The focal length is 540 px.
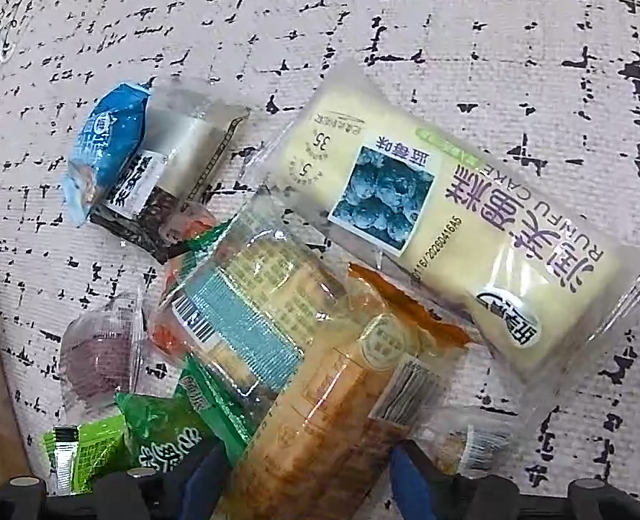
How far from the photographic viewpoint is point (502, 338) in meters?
0.132

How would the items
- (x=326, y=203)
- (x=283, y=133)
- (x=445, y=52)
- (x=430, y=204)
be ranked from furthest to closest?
(x=283, y=133) → (x=445, y=52) → (x=326, y=203) → (x=430, y=204)

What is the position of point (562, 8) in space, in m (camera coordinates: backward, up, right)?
(-0.179, 0.101, 0.094)

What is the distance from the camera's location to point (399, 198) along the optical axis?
0.513 feet

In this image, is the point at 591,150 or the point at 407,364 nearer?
the point at 407,364

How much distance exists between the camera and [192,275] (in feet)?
0.581

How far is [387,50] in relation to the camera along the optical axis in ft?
0.675

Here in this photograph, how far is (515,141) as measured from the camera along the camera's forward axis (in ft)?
0.566

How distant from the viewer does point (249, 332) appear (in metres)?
0.162

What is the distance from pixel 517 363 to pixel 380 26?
15.1cm

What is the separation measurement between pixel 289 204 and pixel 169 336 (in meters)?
0.067

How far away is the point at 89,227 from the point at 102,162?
0.200 feet

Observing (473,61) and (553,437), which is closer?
(553,437)

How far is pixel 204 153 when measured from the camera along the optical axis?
216 mm

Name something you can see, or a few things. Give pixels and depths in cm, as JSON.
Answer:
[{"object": "orange packet", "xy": [314, 443], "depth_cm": 12.2}, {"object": "yellow cake packet", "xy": [445, 212], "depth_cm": 14.7}]

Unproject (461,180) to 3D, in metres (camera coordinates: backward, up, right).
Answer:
(-0.145, 0.023, 0.039)

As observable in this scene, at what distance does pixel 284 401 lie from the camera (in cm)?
13.0

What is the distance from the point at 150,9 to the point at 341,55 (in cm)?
14.9
